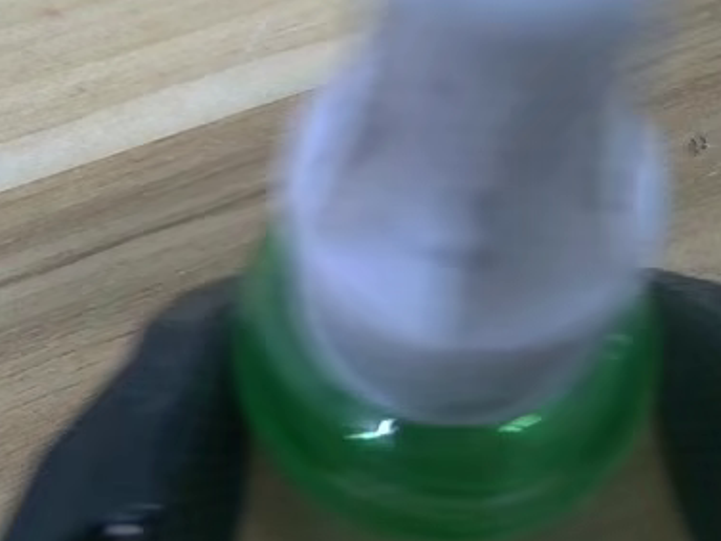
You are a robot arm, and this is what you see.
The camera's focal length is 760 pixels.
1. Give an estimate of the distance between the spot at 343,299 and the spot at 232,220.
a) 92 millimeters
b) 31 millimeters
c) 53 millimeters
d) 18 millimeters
c)
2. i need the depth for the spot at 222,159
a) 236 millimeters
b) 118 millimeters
b)
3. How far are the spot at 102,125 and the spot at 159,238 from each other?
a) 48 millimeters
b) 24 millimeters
b)
